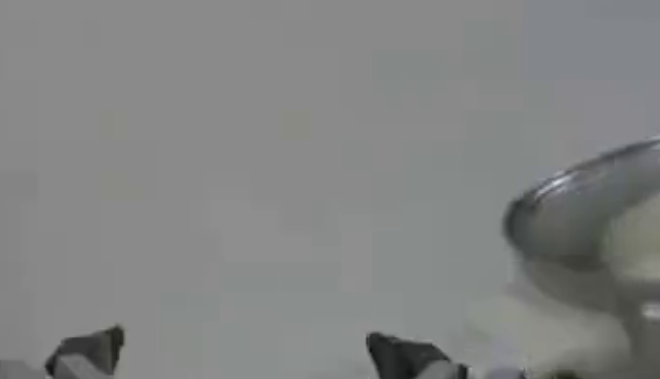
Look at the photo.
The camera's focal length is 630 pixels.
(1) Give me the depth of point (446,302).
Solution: Approximately 71.8 centimetres.
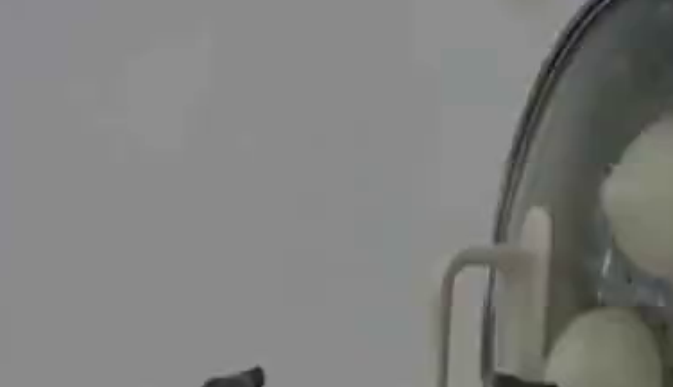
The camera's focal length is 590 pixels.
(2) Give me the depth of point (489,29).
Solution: Approximately 58.0 centimetres.
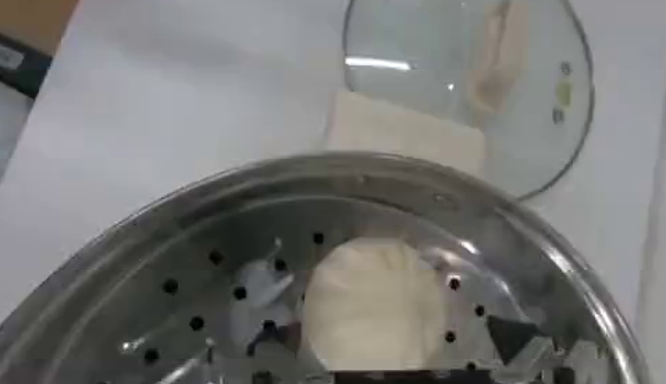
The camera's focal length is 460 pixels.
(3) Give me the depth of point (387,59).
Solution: Approximately 43.5 centimetres.
